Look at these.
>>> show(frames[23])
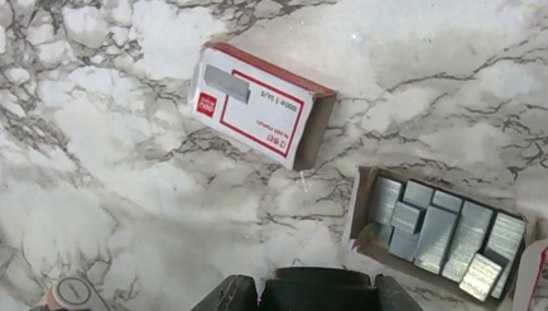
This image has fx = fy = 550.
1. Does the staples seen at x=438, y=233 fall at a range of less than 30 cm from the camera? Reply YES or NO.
YES
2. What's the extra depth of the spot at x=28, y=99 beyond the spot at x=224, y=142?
9.0 cm
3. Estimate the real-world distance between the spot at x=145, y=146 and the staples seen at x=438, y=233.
18.0 cm
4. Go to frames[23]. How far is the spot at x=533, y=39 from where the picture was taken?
20.1 cm
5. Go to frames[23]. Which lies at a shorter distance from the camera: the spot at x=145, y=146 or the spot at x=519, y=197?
The spot at x=519, y=197
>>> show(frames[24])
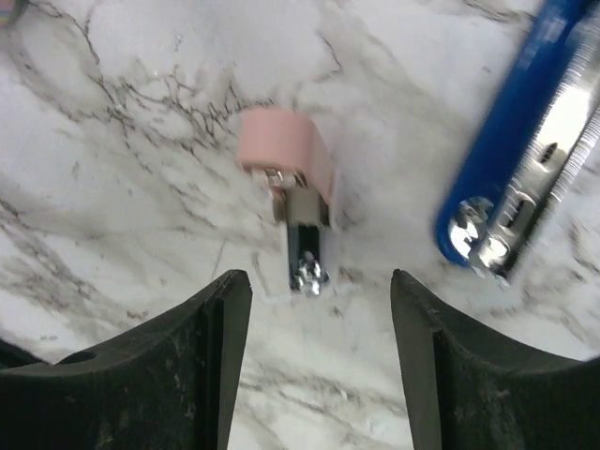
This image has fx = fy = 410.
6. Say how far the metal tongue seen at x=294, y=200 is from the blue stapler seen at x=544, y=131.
9.2 cm
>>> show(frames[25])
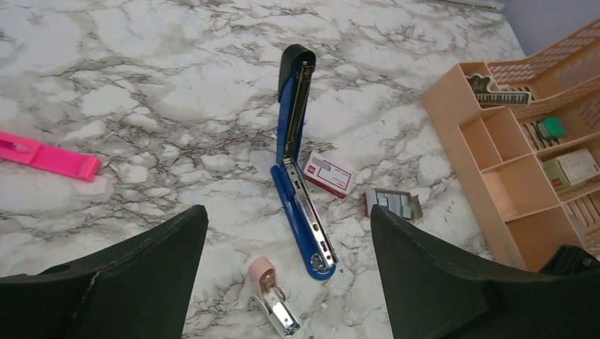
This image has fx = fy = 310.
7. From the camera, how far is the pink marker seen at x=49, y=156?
30.9 cm
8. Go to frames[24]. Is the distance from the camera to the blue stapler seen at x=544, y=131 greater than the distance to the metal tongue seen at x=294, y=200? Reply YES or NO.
NO
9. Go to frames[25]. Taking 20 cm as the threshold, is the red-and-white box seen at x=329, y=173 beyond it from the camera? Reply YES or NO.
YES
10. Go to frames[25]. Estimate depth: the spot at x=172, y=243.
10.7 cm
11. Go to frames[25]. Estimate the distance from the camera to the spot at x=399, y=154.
47.6 cm
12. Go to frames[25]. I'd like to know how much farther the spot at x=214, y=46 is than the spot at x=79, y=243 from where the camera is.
13.2 cm
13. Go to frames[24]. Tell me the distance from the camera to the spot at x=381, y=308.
20.2 cm
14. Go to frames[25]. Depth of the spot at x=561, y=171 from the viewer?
53.8 cm
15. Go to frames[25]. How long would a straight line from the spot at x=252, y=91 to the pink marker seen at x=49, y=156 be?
24.2 cm
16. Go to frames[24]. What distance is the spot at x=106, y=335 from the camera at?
25.5 cm
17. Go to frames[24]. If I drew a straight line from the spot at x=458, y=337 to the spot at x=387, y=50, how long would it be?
11.7 cm
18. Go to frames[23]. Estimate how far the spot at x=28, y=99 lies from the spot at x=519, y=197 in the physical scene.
31.4 cm
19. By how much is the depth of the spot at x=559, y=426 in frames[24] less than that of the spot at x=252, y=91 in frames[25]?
38.6 cm
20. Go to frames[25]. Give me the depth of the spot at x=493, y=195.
48.5 cm
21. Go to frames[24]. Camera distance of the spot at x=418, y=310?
9.9 cm
